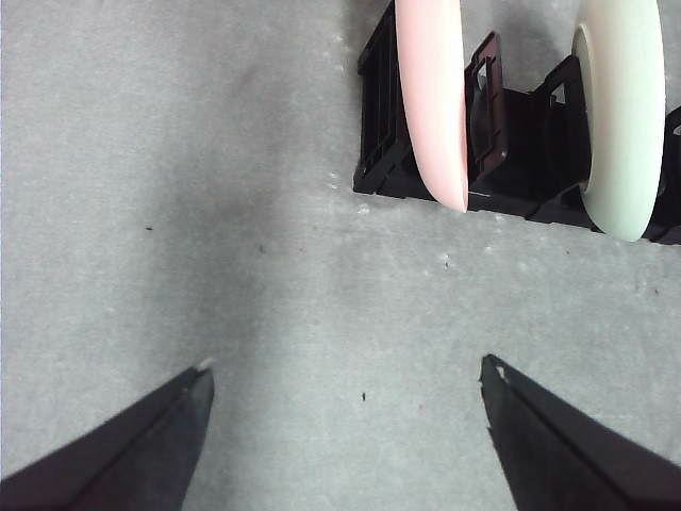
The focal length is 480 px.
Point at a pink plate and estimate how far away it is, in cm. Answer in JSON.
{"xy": [431, 100], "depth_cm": 25.5}
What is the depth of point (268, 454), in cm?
30.1
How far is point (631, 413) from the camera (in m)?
0.394
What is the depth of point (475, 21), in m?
0.463
